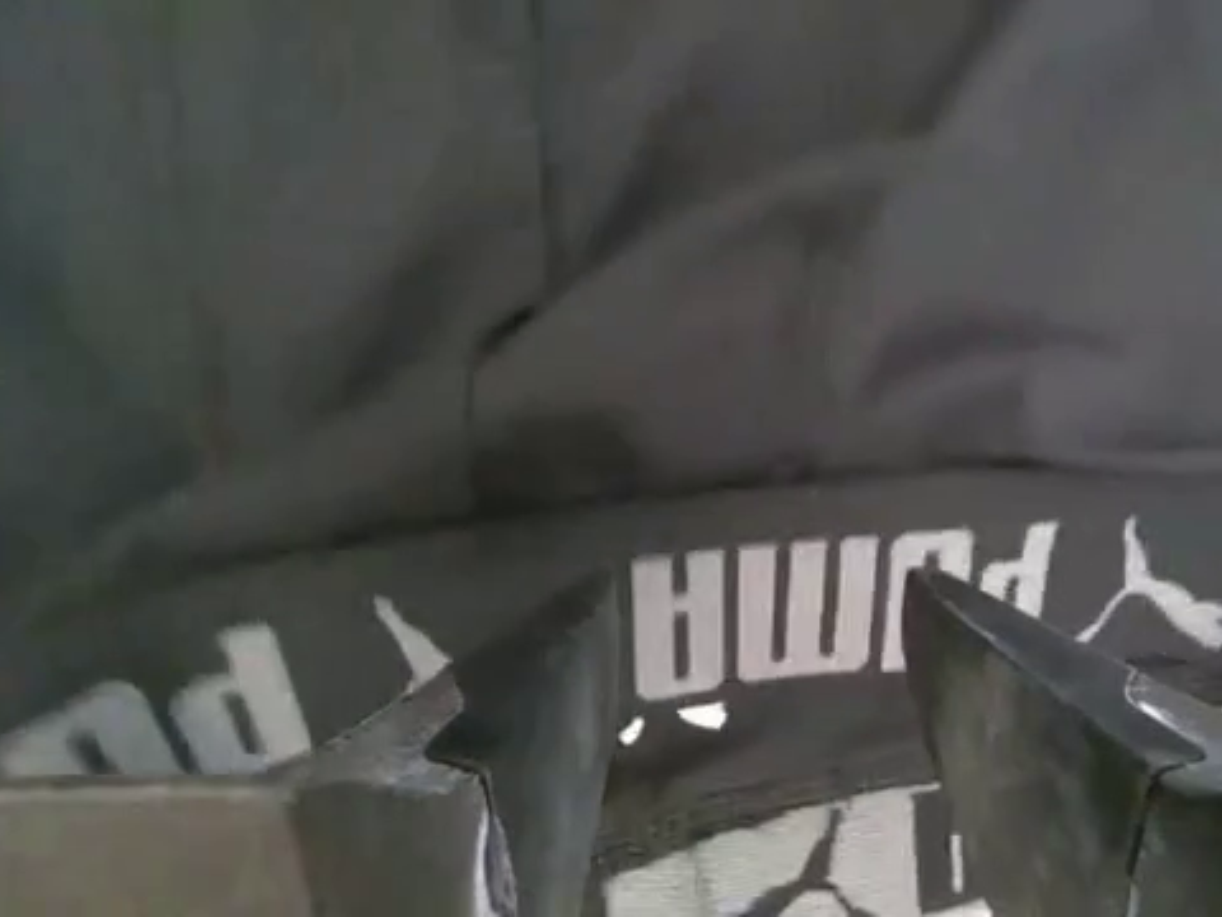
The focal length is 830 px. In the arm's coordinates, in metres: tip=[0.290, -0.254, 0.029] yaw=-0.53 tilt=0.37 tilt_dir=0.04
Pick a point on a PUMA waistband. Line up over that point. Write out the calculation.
PUMA waistband: pixel (831, 612)
Where the gripper would land: (690, 556)
Offset right in the picture: about 0.025 m
Offset up in the picture: about -0.012 m
Picture right, in the arm's axes = (cos(yaw), sin(yaw)) = (cos(-0.53), sin(-0.53)) = (0.863, -0.506)
Picture up, in the arm's axes = (-sin(yaw), cos(yaw)) = (0.506, 0.863)
Move = offset right * picture right + offset up * picture up = 0.025 * (0.863, -0.506) + (-0.012) * (0.506, 0.863) = (0.016, -0.023) m
Target = tip + move = (0.290, -0.254) + (0.016, -0.023) = (0.306, -0.277) m
Distance to move = sqrt(0.016^2 + (-0.023)^2) = 0.028 m
Lined up to begin with (within 0.02 m)? 0.028 >= 0.02, so no
